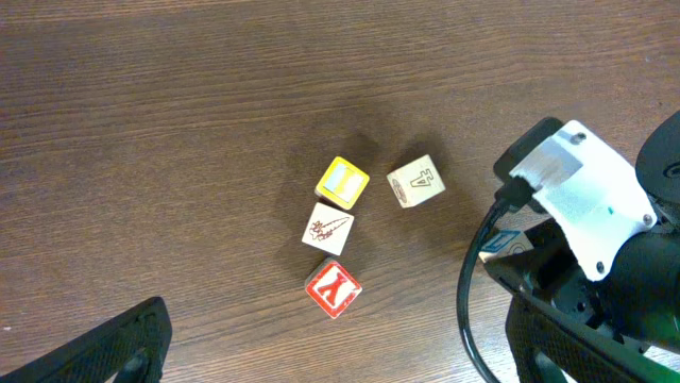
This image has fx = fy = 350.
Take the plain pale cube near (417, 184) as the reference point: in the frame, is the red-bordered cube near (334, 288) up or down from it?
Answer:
down
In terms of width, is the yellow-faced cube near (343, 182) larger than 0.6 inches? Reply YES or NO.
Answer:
YES
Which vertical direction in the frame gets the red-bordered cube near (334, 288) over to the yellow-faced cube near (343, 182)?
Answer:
up
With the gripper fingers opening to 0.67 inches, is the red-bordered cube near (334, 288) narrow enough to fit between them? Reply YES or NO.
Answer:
NO
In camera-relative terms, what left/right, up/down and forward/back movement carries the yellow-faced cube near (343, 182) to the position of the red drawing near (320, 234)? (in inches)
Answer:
left 0.7 inches, then down 1.5 inches, then back 0.2 inches
